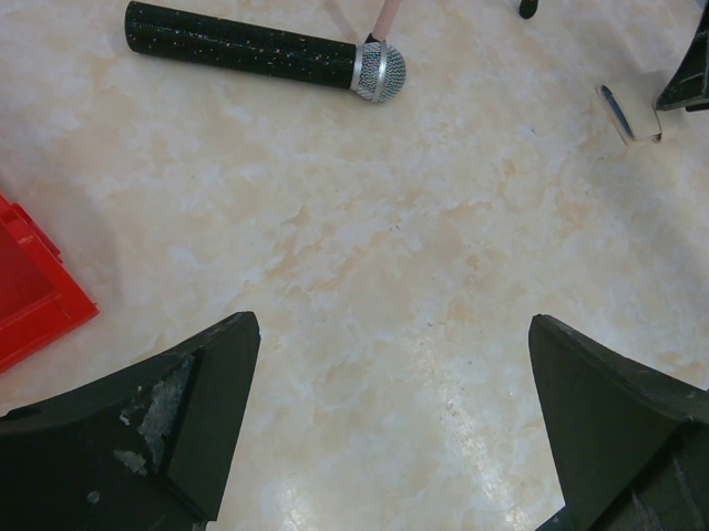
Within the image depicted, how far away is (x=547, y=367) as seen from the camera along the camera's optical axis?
0.416ft

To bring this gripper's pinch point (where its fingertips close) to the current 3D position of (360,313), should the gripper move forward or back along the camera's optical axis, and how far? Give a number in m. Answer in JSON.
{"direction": "forward", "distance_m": 0.236}

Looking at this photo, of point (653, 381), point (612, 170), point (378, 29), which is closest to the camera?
point (653, 381)

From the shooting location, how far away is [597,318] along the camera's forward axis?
427 millimetres

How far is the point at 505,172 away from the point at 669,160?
0.703ft

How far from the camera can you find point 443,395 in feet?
1.236

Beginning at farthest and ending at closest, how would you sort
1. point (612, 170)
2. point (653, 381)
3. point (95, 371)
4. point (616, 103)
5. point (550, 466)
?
point (616, 103)
point (612, 170)
point (550, 466)
point (95, 371)
point (653, 381)

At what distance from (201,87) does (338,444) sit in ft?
1.037

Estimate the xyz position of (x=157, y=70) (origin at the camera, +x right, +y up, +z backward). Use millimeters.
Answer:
(-167, 167, -419)

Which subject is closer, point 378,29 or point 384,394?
point 384,394

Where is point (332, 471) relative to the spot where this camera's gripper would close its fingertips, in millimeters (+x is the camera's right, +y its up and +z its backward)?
(-26, -129, -195)

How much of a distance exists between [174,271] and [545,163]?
36.1cm

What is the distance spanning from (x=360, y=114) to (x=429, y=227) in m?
0.125

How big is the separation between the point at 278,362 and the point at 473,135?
0.285 m

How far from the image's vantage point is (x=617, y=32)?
1.841 feet

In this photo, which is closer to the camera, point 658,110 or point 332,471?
point 332,471

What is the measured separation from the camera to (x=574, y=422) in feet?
0.353

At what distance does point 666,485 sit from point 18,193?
1.391 feet

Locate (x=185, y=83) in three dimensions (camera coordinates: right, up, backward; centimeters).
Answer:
(-14.4, 15.6, -42.0)

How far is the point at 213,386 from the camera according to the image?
11.6 centimetres

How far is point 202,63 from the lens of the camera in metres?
0.416

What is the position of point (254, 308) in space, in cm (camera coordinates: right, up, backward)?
(-7.6, -3.2, -37.1)

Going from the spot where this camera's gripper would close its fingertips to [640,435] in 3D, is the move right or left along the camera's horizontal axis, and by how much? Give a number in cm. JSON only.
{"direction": "right", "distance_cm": 3.8}

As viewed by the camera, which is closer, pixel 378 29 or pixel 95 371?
pixel 95 371

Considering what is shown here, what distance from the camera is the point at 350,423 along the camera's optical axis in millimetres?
357

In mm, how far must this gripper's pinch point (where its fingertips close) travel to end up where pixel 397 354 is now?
238

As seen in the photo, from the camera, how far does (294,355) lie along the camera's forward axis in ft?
1.197
